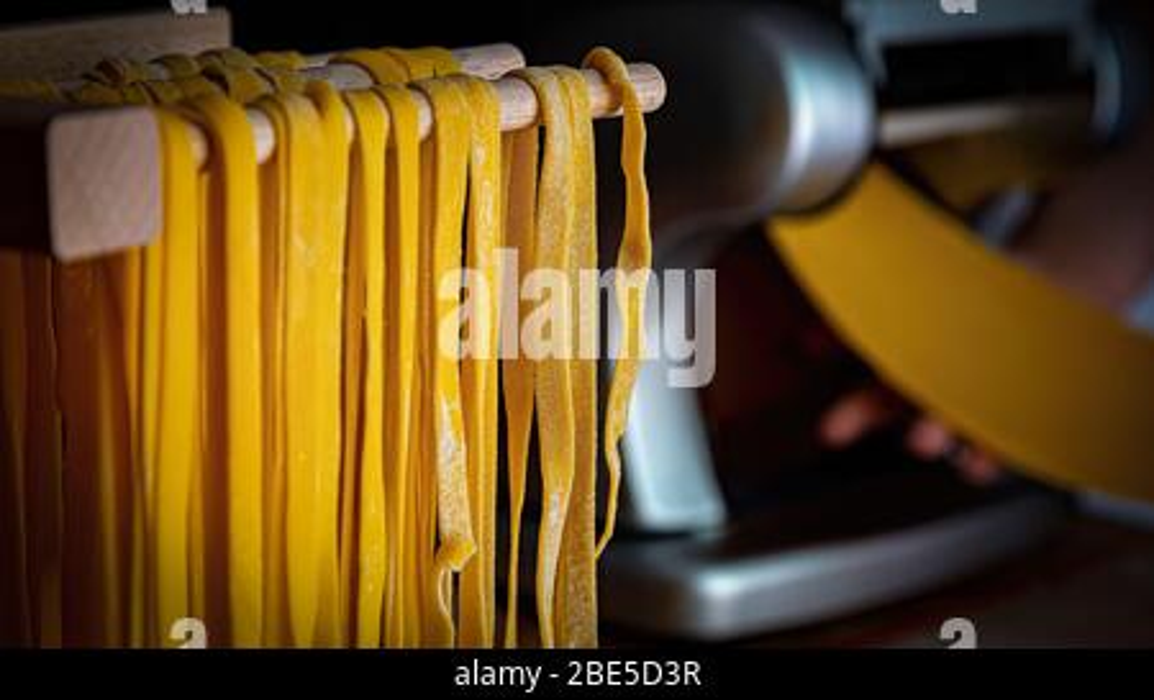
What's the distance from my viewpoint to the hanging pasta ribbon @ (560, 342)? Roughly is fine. Roughly 88 centimetres.
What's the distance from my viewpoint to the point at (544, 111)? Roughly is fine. Roughly 85 centimetres.
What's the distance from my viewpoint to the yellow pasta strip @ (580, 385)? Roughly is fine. Roughly 88 centimetres.
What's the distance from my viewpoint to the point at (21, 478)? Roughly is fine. Roughly 84 centimetres.
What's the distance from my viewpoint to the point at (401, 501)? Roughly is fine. Roughly 86 centimetres.
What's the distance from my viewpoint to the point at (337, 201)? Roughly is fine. Roughly 81 centimetres.
